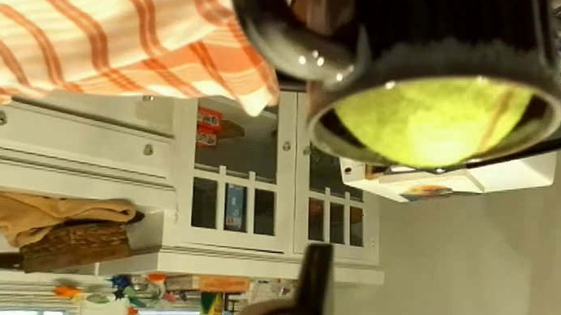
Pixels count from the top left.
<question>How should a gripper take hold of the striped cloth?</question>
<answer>Pinch a loose fold or edge of the fabric and lift it gently so it doesn't snag.</answer>
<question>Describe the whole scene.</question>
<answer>A dark, shiny container with a round yellow-green object in its opening is close to the camera, next to a cloth with orange stripes. Behind them are white cabinets and drawers with round knobs, some with glass-paned doors showing items inside. A plain pale wall is on the right, and various colorful items are along the bottom left.</answer>
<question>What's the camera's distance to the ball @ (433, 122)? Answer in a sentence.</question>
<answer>In this image, the depth of the ball @ (433, 122) is roughly 0.5 ft.</answer>
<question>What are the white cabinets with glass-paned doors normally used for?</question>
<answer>Storing household items</answer>
